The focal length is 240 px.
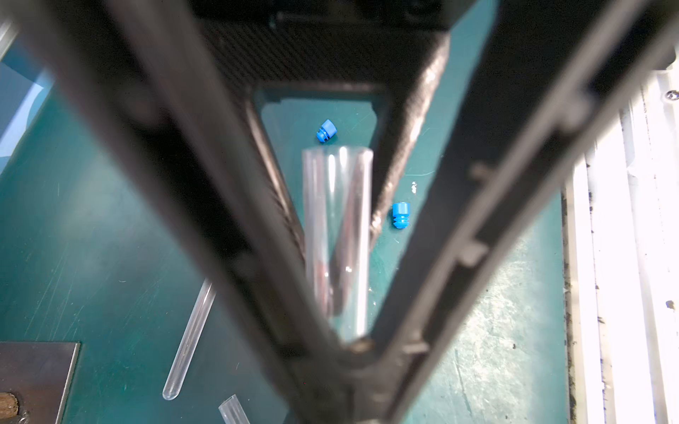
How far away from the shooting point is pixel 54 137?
33.7 cm

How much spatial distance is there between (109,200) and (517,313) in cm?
44.4

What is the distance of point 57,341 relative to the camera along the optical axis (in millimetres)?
249

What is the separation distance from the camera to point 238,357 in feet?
0.710

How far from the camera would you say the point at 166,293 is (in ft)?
0.802

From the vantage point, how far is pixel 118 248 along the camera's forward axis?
0.881 feet

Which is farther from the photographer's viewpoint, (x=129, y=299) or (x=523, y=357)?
(x=129, y=299)

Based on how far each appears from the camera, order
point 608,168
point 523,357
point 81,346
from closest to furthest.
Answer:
point 523,357
point 608,168
point 81,346

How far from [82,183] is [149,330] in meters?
0.215

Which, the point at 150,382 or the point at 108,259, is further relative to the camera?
the point at 108,259

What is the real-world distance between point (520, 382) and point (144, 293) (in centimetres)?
35.1

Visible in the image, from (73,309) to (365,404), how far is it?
353mm

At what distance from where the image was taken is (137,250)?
0.264 metres

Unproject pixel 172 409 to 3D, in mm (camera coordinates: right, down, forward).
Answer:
(-146, 150, 213)

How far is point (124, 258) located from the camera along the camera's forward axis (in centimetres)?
26.4

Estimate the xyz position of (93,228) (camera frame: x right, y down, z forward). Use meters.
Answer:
(-0.287, -0.004, 0.282)

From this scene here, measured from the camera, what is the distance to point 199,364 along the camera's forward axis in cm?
22.0
